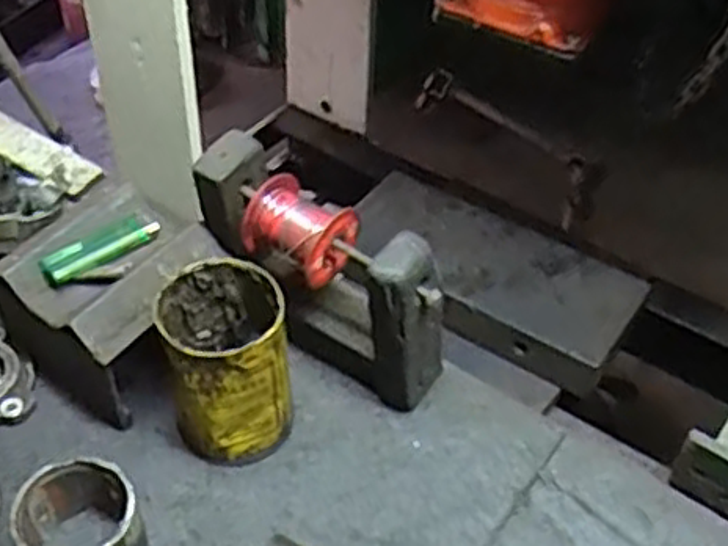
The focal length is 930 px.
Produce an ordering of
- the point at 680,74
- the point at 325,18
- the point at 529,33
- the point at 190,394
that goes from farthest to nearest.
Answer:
the point at 325,18 → the point at 680,74 → the point at 529,33 → the point at 190,394

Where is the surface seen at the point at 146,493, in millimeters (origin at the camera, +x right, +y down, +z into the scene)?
(-135, 137, 572)

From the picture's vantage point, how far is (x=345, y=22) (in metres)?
1.11

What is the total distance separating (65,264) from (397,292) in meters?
0.22

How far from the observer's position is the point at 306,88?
1.21 m

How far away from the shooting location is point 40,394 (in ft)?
2.04

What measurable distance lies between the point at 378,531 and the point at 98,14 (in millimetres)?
580

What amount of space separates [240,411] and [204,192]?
139 mm

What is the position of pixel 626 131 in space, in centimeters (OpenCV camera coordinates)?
(61.8, -33.4, 222.8)

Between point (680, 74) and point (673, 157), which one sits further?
point (673, 157)

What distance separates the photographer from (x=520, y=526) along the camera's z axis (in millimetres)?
578

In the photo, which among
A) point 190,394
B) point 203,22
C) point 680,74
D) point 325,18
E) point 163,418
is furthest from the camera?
point 203,22

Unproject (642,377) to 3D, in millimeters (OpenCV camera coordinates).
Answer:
(478, 180, 1630)

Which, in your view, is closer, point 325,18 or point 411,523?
point 411,523

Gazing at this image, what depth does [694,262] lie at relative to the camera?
2.48 m

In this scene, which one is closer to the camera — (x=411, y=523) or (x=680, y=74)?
(x=411, y=523)

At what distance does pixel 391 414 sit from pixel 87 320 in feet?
0.68

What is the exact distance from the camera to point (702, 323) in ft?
3.30

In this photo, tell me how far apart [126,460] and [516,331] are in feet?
1.42

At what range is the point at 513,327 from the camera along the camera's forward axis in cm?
89.7

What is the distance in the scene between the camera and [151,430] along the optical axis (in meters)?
0.61

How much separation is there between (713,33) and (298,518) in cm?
58.1

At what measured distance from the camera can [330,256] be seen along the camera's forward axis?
579mm
